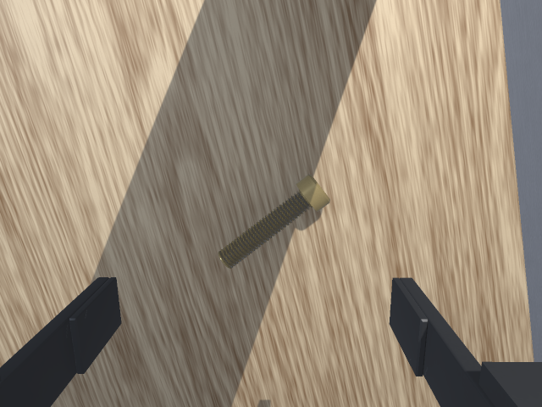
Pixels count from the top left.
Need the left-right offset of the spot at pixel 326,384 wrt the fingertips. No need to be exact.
right by 5 centimeters

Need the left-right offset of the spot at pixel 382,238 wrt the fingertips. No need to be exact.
right by 9 centimeters

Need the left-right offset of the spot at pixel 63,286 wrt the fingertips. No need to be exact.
left by 16 centimeters

